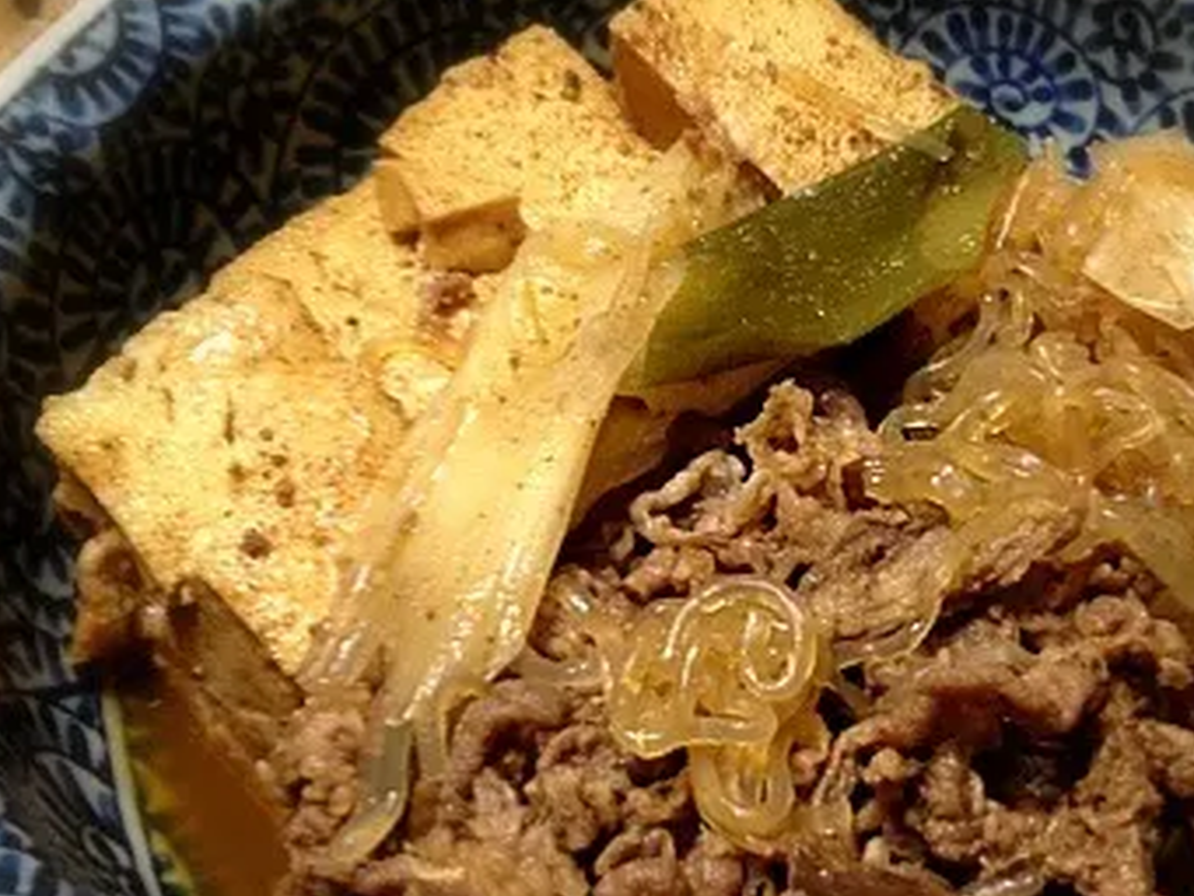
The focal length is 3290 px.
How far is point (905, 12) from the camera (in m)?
0.346
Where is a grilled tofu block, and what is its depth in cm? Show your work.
Pixel: (232, 456)
Endpoints: (173, 309), (295, 677)
Size in pixels = √((295 − 173)² + (677 − 309)²) = 388 px
Actual size ≈ 3.6 cm
Depth = focal length × actual size / size in pixels = 3290 × 3.6 / 388 = 30.5 cm
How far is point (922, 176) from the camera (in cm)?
31.2
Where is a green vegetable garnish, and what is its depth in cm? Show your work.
Pixel: (835, 253)
Endpoints: (635, 372), (1024, 148)
Size in pixels = √((1024 − 635)² + (372 − 148)²) = 449 px
Actual size ≈ 4.2 cm
Depth = focal length × actual size / size in pixels = 3290 × 4.2 / 449 = 30.8 cm
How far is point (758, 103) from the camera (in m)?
0.322
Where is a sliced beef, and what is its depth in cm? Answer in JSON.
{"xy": [912, 855], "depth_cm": 27.6}
